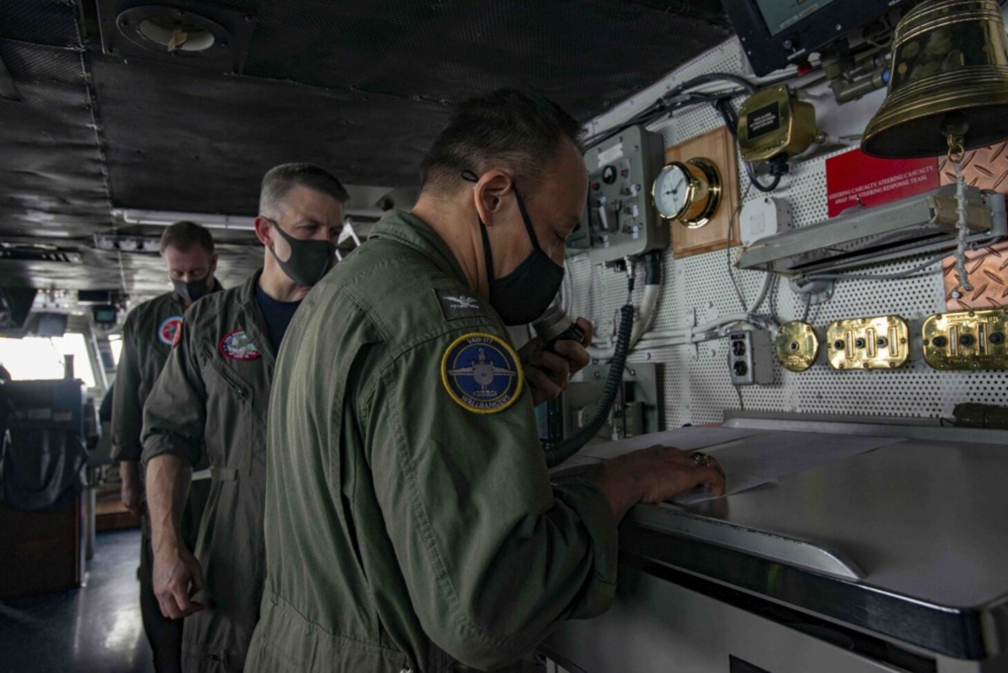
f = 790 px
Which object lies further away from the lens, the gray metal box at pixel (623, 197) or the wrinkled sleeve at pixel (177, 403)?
The gray metal box.
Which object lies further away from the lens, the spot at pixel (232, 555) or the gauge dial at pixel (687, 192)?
The gauge dial at pixel (687, 192).
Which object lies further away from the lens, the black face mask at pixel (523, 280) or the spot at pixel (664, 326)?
The spot at pixel (664, 326).
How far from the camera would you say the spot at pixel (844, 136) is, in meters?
1.402 meters.
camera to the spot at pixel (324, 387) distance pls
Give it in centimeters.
85.7 centimeters.
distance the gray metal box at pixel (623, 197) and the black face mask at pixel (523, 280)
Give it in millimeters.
888 millimeters.
